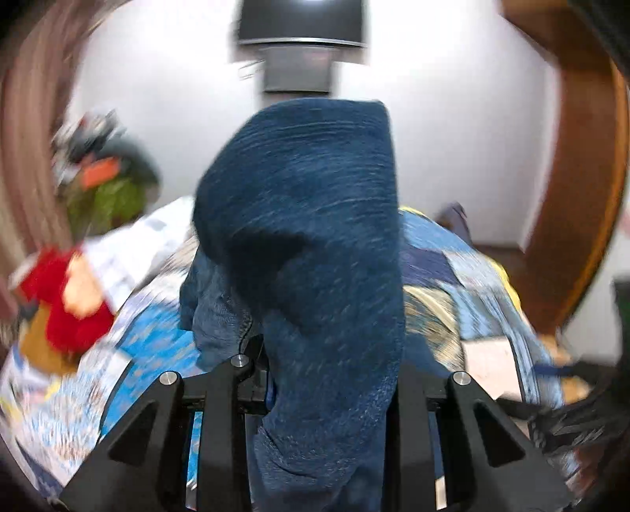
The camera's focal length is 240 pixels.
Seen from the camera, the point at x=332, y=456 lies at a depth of 2.5 inches.
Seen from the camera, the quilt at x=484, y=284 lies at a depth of 16.5 inches.
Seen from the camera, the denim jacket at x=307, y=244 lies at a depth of 2.3 inches.
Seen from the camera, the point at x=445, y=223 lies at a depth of 55.7 inches.
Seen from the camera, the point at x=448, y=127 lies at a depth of 48.3 inches.
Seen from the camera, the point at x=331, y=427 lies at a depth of 2.4 inches.
